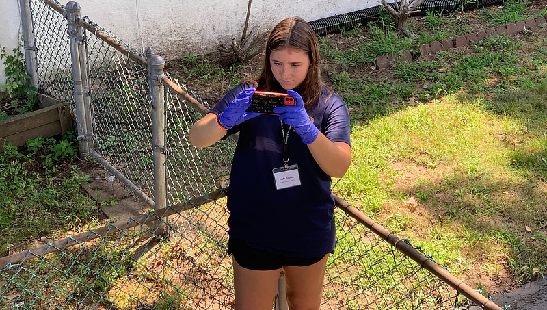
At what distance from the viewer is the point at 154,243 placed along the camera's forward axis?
12.9ft

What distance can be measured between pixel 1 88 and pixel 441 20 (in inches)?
231

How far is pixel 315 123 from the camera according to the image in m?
2.22

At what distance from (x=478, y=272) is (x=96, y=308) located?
255 centimetres

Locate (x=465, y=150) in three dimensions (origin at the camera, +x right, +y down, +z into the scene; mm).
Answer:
(1790, -45, 4977)

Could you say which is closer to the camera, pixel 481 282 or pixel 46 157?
pixel 481 282

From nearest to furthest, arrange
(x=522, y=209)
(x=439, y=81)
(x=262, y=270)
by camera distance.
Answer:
(x=262, y=270)
(x=522, y=209)
(x=439, y=81)

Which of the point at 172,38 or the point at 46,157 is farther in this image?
the point at 172,38

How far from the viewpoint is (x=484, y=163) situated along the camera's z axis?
479cm

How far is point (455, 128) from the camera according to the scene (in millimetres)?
5316

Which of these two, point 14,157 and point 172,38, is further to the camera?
point 172,38

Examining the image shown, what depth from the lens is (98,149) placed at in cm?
486

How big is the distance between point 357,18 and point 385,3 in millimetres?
464

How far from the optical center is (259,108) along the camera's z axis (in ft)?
6.75

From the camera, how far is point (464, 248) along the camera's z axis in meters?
3.89

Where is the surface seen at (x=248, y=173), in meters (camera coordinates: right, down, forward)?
(-0.10, 0.08, 2.22)

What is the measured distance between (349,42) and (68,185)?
428 centimetres

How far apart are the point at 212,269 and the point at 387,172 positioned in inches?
74.0

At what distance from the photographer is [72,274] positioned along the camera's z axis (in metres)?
3.55

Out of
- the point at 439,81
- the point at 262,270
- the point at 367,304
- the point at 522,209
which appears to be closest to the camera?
the point at 262,270

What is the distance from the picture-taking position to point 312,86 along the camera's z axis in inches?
88.7

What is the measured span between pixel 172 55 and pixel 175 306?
3919 mm

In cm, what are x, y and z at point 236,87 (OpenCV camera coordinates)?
(-16, -30, 233)
